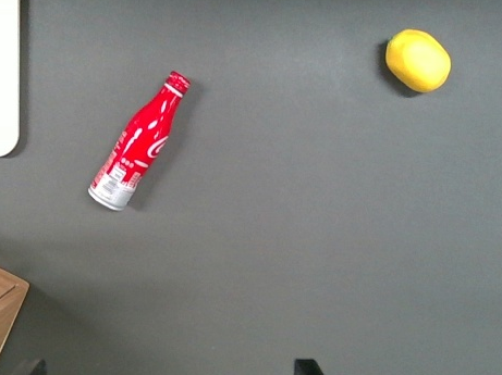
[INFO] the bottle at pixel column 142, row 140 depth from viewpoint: 508mm.
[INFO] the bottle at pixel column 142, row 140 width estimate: 49mm.
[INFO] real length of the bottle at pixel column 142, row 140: 185mm.
